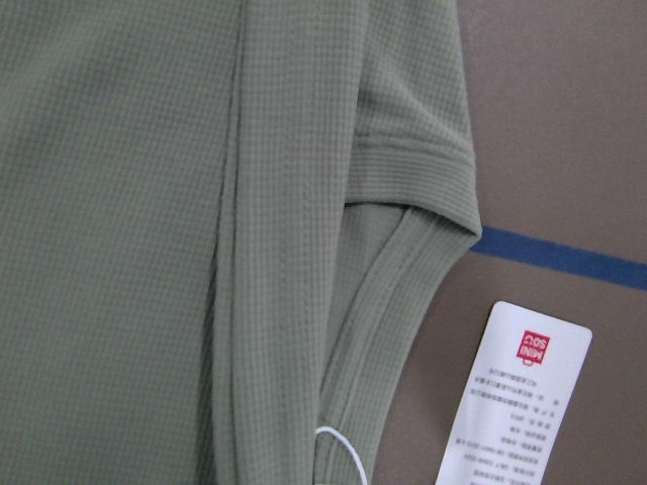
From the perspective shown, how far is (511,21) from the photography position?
0.165 m

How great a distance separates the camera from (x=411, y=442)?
165 mm

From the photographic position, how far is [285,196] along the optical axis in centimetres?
15.1

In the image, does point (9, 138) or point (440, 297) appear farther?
point (440, 297)

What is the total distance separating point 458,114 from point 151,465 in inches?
6.03

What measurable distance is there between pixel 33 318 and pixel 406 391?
0.402 ft

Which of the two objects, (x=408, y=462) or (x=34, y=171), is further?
(x=408, y=462)

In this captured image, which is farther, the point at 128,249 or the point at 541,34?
the point at 541,34

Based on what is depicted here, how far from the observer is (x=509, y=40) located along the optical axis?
165 millimetres

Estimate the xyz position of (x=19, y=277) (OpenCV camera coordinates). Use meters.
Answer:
(-0.092, 0.011, 0.140)

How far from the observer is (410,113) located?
155 millimetres

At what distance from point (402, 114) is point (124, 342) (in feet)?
0.378

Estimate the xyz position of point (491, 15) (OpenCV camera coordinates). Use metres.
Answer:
(0.059, -0.079, 0.164)

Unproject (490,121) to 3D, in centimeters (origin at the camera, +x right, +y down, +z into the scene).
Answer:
(5.9, -4.2, 16.5)

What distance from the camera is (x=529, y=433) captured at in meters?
0.171

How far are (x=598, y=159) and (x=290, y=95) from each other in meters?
0.115

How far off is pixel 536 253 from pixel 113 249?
144 millimetres

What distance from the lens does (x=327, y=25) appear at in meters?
0.152

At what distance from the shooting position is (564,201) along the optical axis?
170mm

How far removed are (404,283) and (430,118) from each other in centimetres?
5.6

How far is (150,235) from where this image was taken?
145 mm
